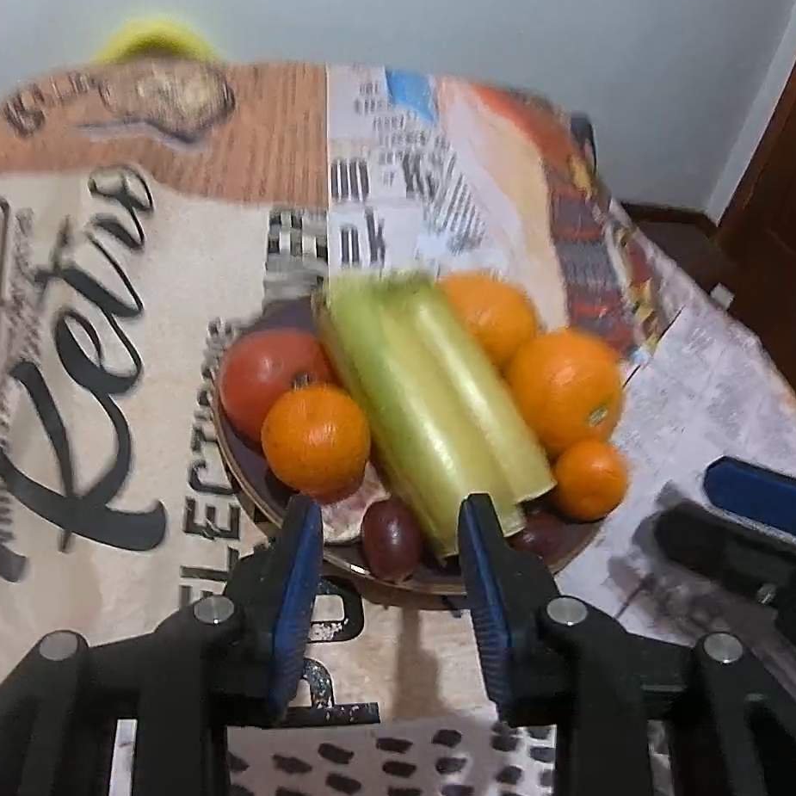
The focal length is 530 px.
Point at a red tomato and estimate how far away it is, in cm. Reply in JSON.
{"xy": [271, 372], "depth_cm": 19.4}
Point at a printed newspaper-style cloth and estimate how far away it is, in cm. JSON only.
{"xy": [47, 355], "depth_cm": 21.8}
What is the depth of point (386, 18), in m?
1.062
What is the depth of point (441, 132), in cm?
45.4
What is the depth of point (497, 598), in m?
0.083
